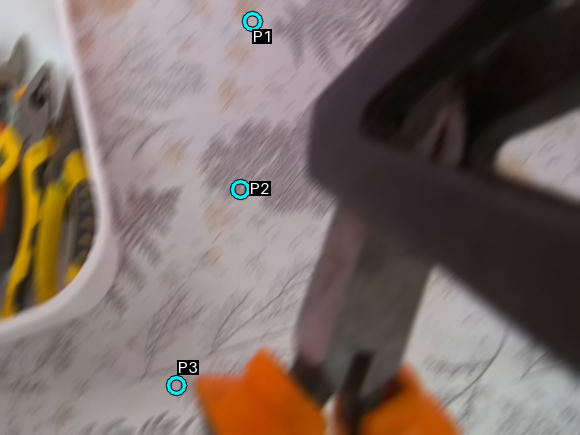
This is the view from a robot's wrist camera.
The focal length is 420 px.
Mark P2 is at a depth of 27.3 centimeters.
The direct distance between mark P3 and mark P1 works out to 24.7 centimeters.
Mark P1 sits 32.1 centimeters from the camera.
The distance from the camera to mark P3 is 23.1 centimeters.
